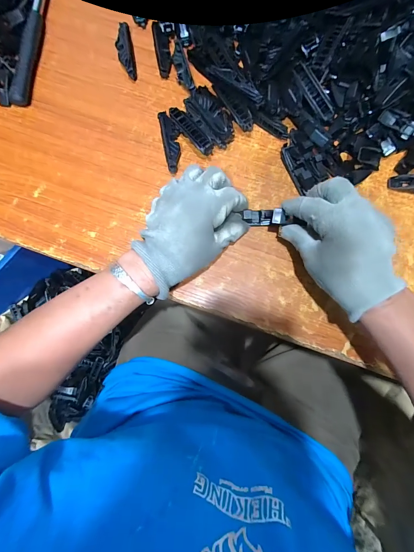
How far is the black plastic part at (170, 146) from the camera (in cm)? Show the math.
Edges: (164, 111), (175, 174)
Physical span ≈ 8.1 cm
Span in pixels = √((175 − 164)² + (174 − 111)²) = 64 px
Focal length ≈ 270 px
Distance = focal length × physical span ÷ span in pixels = 270 × 8.1 ÷ 64 = 34.2 cm
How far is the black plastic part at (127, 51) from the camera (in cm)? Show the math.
Edges: (120, 22), (133, 81)
Physical span ≈ 8.0 cm
Span in pixels = √((133 − 120)² + (81 − 22)²) = 60 px
Distance = focal length × physical span ÷ span in pixels = 270 × 8.0 ÷ 60 = 36.0 cm
